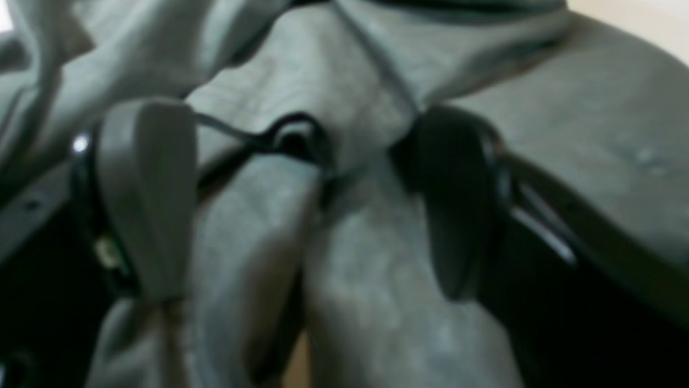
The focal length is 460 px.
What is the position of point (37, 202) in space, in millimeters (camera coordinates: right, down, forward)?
(-51, 2, 74)

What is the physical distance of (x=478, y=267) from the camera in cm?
8.6

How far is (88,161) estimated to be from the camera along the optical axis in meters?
0.075

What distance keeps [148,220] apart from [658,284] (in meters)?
0.078

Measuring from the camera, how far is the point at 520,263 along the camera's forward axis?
0.078m

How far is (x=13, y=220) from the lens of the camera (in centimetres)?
6.9

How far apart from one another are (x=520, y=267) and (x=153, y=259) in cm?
6.5

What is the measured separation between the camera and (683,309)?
0.058m

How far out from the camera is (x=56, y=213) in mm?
71

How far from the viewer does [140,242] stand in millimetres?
83

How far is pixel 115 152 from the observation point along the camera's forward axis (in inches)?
3.01

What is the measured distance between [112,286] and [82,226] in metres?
0.014

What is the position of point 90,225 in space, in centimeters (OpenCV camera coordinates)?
(-4.4, 0.6, 7.7)

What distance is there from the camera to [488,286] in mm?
86

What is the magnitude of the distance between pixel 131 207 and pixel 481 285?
0.212 feet

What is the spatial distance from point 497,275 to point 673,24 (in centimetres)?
27.5

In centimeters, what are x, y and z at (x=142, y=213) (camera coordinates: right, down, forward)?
(-3.7, 0.4, 8.1)

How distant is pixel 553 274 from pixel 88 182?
75 mm
